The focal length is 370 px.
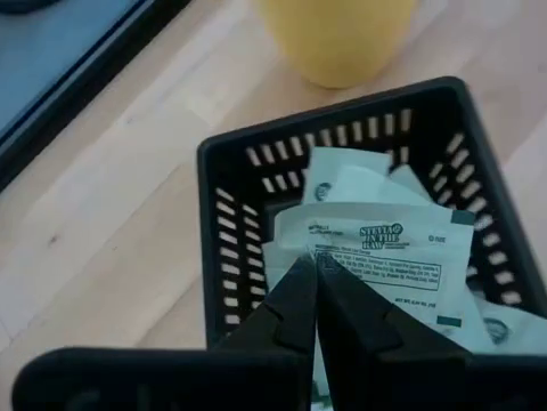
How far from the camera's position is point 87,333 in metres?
0.208

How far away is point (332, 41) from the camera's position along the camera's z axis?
171mm

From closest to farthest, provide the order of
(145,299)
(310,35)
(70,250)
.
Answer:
(310,35) → (145,299) → (70,250)

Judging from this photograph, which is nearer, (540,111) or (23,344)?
(540,111)

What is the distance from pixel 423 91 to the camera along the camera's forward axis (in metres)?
0.147

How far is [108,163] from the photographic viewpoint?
24.4 cm

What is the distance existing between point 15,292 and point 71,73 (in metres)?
0.152

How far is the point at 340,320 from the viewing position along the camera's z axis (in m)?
0.075

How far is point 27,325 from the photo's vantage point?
0.220 m

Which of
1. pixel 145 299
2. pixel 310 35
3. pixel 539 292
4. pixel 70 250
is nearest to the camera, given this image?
pixel 539 292

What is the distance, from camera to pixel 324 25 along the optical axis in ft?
0.527

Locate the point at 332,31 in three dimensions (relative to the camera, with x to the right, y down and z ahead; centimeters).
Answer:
(2.6, -7.7, 16.4)

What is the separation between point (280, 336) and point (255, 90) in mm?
197

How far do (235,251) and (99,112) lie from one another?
166mm

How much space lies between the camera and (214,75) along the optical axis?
0.245m

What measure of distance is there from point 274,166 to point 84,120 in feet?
0.537

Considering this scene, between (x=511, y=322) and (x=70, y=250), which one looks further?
(x=70, y=250)

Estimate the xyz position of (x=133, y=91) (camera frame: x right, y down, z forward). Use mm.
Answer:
(-99, -80, 258)

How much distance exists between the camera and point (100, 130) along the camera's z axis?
10.02 inches

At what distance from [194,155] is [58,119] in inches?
4.42

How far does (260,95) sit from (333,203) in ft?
0.372

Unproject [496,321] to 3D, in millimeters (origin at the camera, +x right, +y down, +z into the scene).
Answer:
(73, 38, 121)

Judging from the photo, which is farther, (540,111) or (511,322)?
(540,111)
